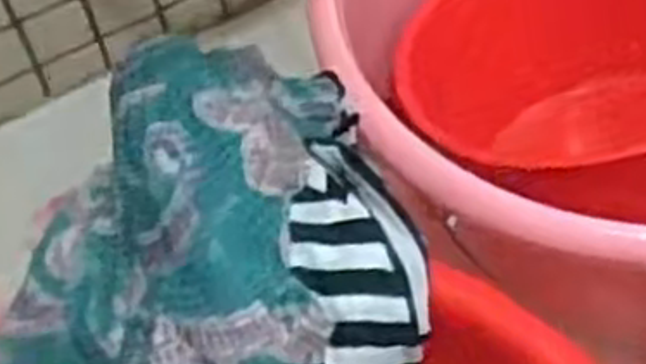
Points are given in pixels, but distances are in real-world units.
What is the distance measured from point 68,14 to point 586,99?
0.385 metres

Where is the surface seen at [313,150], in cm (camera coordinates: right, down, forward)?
(-0.4, -1.3, 48.9)

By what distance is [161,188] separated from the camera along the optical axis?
424 mm

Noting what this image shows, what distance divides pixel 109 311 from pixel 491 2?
0.386 m

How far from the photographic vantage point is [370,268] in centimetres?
45.7

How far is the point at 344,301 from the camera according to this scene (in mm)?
450

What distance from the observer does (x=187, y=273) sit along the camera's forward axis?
0.413 m

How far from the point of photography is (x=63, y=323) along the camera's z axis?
44.3 centimetres

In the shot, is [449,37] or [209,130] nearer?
[209,130]

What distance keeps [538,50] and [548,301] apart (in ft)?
0.505

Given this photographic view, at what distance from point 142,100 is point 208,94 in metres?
0.026

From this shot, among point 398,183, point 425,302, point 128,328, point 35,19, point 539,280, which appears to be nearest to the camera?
point 128,328

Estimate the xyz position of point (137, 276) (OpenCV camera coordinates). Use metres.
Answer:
(-0.065, 0.034, 0.431)

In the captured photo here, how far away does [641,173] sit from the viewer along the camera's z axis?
0.618 metres

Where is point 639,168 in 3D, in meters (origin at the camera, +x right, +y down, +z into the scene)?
(0.166, -0.008, 0.618)

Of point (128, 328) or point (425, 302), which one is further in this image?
point (425, 302)

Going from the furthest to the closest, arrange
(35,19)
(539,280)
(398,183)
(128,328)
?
1. (35,19)
2. (539,280)
3. (398,183)
4. (128,328)

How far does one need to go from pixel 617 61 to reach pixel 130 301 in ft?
1.259

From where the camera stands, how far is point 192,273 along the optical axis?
0.412 meters

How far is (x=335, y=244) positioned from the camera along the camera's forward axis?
1.506 ft

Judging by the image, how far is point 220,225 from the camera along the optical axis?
1.363 ft

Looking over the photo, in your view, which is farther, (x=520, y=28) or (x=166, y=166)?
(x=520, y=28)

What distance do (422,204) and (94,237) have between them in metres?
0.154
